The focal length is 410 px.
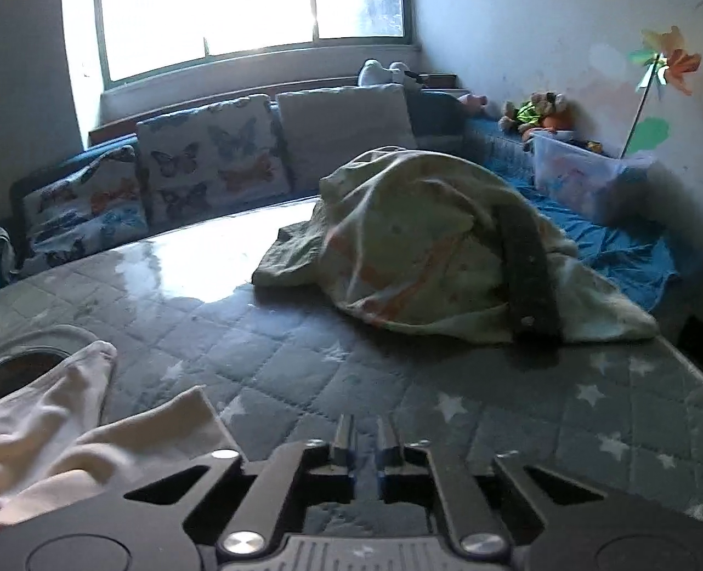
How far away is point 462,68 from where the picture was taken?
6.993ft

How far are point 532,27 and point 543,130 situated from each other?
58.7cm

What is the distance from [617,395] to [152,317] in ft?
1.340

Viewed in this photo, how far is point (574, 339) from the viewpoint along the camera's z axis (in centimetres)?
28.3

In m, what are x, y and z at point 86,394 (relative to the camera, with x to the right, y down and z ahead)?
(-0.215, 0.082, 0.270)

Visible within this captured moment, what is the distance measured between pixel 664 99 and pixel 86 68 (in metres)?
2.671

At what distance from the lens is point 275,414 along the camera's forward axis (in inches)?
10.00

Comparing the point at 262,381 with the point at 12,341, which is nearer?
the point at 262,381

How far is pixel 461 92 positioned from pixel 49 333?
232.0 centimetres

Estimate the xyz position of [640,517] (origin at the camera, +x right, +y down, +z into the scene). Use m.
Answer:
(0.050, 0.039, 0.048)

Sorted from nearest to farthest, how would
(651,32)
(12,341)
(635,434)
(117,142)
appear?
1. (635,434)
2. (12,341)
3. (651,32)
4. (117,142)

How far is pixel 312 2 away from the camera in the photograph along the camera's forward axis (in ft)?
7.412

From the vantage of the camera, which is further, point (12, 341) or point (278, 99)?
point (278, 99)

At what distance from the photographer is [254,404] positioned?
0.262 metres

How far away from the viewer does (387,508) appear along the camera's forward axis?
189 mm

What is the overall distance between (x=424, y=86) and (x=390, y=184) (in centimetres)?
202.1

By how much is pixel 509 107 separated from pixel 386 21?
1376mm

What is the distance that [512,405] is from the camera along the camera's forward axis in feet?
0.795

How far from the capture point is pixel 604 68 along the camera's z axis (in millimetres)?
1208

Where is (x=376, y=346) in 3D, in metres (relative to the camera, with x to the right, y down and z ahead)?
(0.019, 0.046, 0.306)

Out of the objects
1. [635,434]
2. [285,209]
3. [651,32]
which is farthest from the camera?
[651,32]

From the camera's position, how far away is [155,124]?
1.540 m

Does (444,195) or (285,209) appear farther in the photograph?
(285,209)
